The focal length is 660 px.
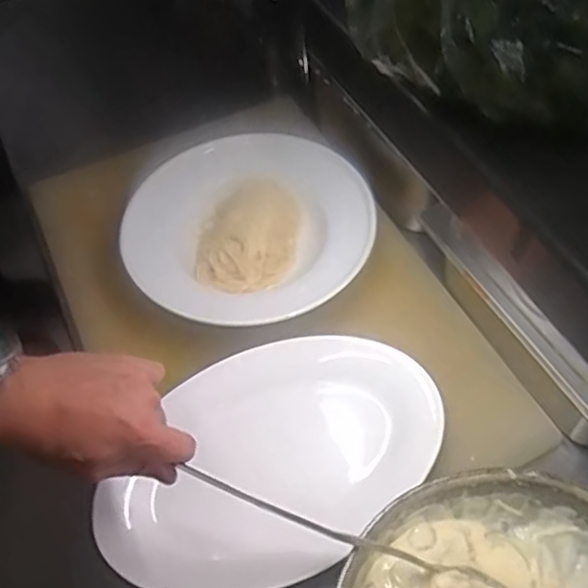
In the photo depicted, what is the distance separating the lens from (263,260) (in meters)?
0.663

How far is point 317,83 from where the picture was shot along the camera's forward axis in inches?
28.47

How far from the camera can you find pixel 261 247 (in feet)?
2.167

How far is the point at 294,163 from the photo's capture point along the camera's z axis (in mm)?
697

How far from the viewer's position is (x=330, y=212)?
66.8 cm

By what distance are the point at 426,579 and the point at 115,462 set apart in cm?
24.3

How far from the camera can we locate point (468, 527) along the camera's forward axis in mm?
516

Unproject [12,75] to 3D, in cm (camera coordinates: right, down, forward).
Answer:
(-47.1, -36.8, 111.4)

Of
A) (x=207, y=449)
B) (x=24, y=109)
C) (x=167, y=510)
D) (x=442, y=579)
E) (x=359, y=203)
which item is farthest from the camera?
(x=24, y=109)

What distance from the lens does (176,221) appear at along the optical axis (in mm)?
687

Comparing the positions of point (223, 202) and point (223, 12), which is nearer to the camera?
point (223, 202)

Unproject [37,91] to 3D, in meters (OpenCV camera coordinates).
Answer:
(-0.446, -0.354, 1.157)

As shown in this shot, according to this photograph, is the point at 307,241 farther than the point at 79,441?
Yes

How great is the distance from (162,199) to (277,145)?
0.451 ft

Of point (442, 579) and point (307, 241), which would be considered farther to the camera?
point (307, 241)

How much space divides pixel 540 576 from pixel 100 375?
363 mm

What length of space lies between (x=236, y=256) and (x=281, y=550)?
27.9cm

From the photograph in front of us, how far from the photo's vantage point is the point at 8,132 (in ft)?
3.622

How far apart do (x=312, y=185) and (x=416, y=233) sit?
0.449ft

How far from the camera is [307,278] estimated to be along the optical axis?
2.102 ft

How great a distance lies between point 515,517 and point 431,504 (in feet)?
0.239

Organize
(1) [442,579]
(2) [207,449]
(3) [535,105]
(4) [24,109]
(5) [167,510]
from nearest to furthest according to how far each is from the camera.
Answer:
(3) [535,105]
(1) [442,579]
(5) [167,510]
(2) [207,449]
(4) [24,109]

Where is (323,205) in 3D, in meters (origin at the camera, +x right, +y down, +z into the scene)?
(0.031, -0.091, 0.672)
